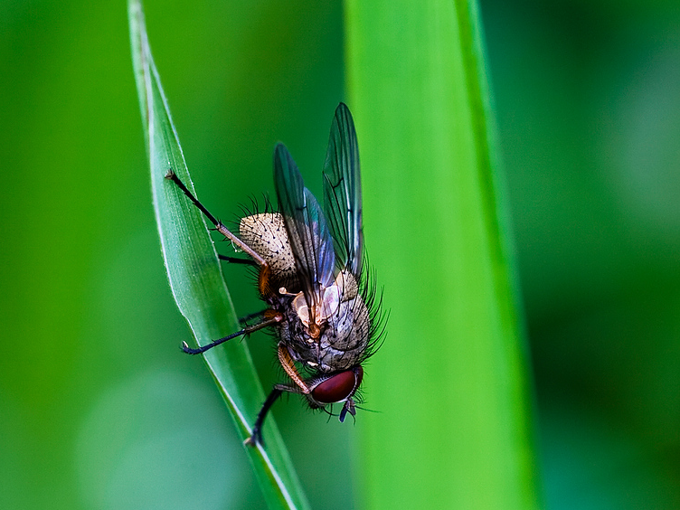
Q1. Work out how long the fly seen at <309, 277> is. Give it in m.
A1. 0.012m

